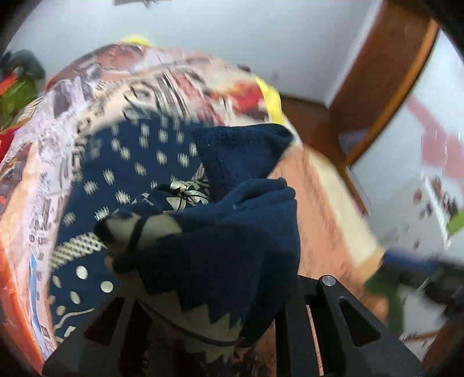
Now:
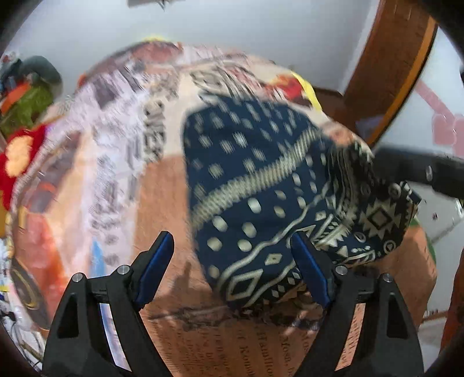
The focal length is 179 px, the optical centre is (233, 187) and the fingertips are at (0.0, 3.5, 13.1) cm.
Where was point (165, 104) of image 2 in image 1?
[92, 121]
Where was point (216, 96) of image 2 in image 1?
[138, 111]
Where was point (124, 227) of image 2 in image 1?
[48, 246]
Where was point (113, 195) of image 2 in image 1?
[47, 213]
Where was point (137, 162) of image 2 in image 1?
[65, 183]
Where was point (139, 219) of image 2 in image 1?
[54, 243]
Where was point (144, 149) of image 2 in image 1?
[71, 169]
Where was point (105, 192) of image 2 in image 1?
[42, 209]
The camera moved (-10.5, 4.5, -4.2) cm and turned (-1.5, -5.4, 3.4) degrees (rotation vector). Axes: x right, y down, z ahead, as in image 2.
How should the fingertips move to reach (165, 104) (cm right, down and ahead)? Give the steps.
Match in image 1: (92, 121)
Lens distortion: too large to triangulate
Depth by eye ~ 27.9 cm
Right of the camera ~ -12.2 cm
Down from the camera ~ -14.8 cm
Offset = (right, down, depth) - fingertips = (-12.2, -14.8, 27.9) - (0.0, 3.5, 13.1) = (-12.2, -18.3, 14.8) cm
Is that point where the fingertips would close? no
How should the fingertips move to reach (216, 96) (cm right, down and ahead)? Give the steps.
Match in image 1: (138, 111)
Lens distortion: too large to triangulate
Depth by eye ~ 29.0 cm
Right of the camera ~ -3.0 cm
Down from the camera ~ -16.4 cm
Offset = (right, down, depth) - fingertips = (-3.0, -16.4, 29.0) - (0.0, 3.5, 13.1) = (-3.0, -19.9, 15.9) cm
Is that point where the fingertips would close? no
